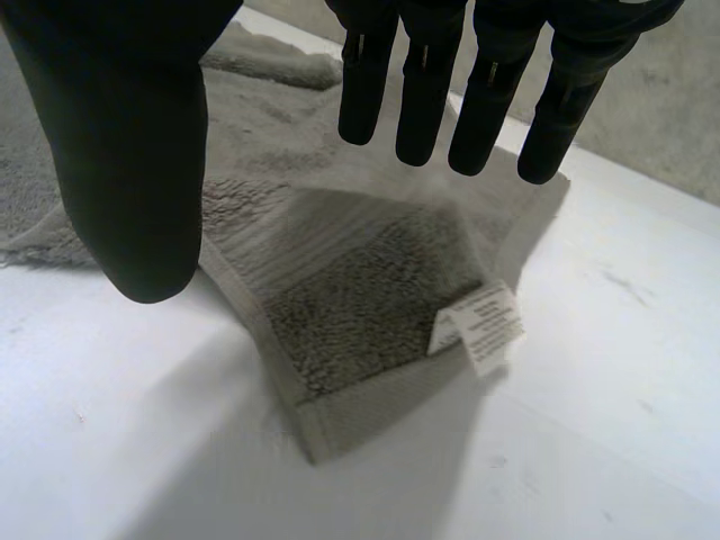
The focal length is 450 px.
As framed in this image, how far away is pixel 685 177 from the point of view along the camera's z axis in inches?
22.84

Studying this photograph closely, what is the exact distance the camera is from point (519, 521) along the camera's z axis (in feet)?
0.462

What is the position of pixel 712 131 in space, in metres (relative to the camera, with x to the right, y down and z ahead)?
(0.444, -0.169, 0.547)

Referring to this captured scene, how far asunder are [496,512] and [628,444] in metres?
0.078

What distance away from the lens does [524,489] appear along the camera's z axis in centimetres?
15.1

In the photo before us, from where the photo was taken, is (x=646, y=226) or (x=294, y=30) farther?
(x=294, y=30)

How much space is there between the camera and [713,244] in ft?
1.401

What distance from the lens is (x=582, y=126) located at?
605 mm

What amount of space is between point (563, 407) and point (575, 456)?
0.076ft

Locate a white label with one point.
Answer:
(482, 327)

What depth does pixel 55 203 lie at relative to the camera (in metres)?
0.202

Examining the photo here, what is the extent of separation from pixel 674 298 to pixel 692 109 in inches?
15.03

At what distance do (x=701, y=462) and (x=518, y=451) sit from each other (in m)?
0.090

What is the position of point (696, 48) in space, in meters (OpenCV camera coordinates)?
(0.403, -0.257, 0.519)

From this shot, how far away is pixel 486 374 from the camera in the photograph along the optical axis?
189 mm

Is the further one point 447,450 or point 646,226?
point 646,226

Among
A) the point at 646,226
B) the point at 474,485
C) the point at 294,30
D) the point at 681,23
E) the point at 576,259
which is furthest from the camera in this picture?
the point at 294,30

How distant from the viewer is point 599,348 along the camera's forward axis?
230 millimetres
